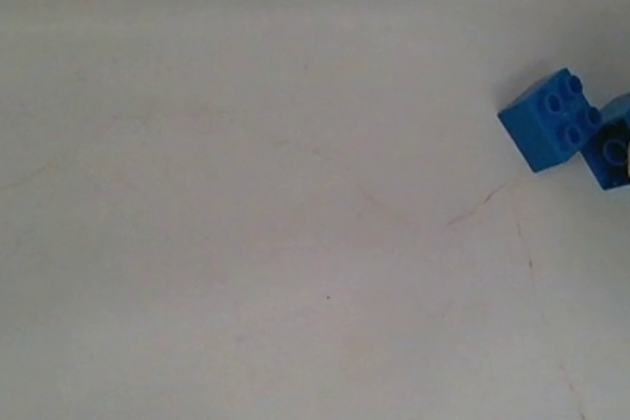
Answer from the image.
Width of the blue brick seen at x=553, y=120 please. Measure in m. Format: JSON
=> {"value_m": 0.036}
